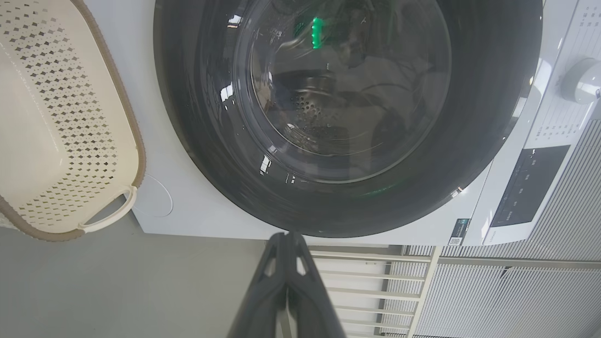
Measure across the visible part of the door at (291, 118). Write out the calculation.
True size ≈ 44.9 cm
Edges: (170, 118), (512, 118)
Apparent size = 512 - 170 = 342 px
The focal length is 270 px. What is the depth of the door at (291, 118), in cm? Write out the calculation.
Depth = focal length × true size / apparent size = 270 × 44.9 / 342 = 35.4 cm
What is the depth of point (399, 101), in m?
0.39
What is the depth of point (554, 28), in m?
0.29
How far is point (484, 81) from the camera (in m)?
0.31
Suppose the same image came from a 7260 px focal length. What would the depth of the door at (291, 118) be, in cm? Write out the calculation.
Depth = focal length × true size / apparent size = 7260 × 44.9 / 342 = 953.1 cm
